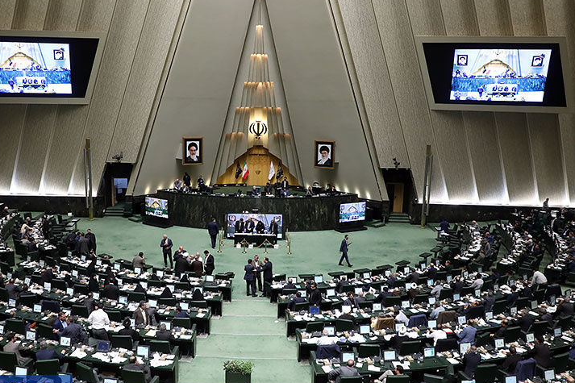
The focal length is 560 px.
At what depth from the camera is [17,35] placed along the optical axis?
27.1 m

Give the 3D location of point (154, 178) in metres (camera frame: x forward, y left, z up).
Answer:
(32.52, 7.85, 0.76)

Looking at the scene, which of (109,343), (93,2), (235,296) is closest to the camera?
(109,343)

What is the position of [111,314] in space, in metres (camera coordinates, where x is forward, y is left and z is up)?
(13.56, 4.38, -3.05)

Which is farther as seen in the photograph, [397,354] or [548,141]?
[548,141]

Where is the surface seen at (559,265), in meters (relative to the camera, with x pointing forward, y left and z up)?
(20.27, -9.49, -2.62)

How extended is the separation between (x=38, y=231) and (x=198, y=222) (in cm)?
824

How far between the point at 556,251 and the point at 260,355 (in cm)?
1456

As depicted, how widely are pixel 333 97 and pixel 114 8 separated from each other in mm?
12237

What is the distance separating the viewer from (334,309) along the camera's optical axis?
1524 centimetres

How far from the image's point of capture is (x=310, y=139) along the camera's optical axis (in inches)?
1341

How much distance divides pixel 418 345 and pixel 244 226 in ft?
49.9

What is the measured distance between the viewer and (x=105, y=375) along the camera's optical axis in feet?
36.3

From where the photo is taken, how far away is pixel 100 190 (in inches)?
1244

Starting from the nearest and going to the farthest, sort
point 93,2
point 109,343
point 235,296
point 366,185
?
point 109,343, point 235,296, point 93,2, point 366,185

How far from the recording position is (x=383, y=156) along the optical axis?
31289mm

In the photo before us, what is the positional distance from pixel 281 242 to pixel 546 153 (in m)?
15.1

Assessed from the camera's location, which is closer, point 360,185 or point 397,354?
point 397,354

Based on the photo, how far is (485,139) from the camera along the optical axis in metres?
30.7

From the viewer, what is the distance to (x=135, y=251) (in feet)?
79.1

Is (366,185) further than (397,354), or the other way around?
(366,185)

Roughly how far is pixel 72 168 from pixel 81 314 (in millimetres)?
18916

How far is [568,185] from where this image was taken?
3122 centimetres
